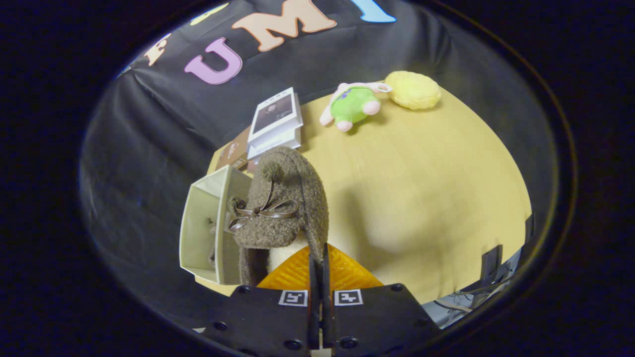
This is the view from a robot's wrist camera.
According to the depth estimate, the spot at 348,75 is 23.5 inches from the camera.
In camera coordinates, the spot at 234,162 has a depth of 20.0 inches.
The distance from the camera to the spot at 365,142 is 15.9 inches.
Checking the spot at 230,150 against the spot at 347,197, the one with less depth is the spot at 347,197.
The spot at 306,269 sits 4.0 inches from the camera.
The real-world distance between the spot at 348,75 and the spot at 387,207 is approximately 27.9 inches.
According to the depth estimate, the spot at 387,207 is 12.3 inches from the camera.
